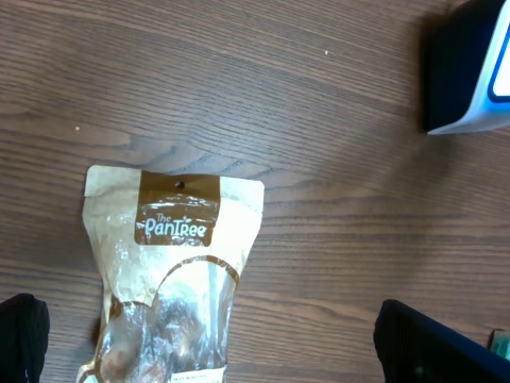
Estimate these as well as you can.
**From this vantage point, how far off is the small packet at 172,225, in cm? Just the number.**
28.8

**left/right distance from the fingertips to the small packet at 172,225
Give it in cm.**
2.9 left

